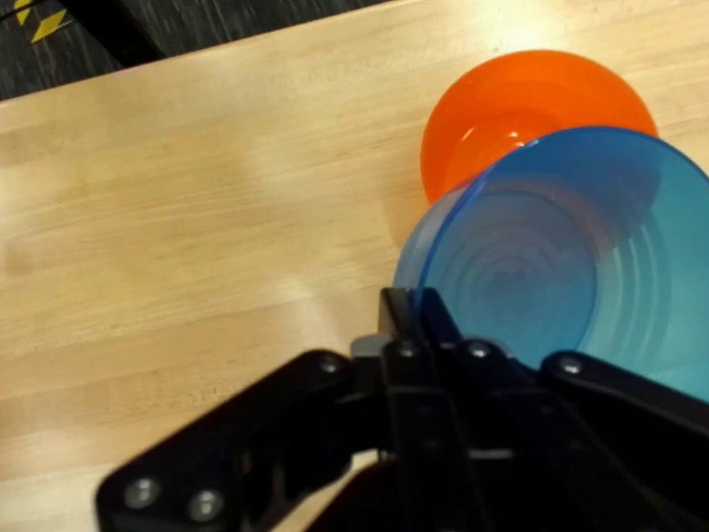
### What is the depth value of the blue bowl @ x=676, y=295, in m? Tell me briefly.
It's 0.198 metres away.

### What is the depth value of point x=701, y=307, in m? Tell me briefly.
It's 0.192 metres away.

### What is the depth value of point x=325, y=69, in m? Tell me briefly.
It's 0.356 metres away.

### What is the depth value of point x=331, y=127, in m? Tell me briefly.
It's 0.352 metres away.

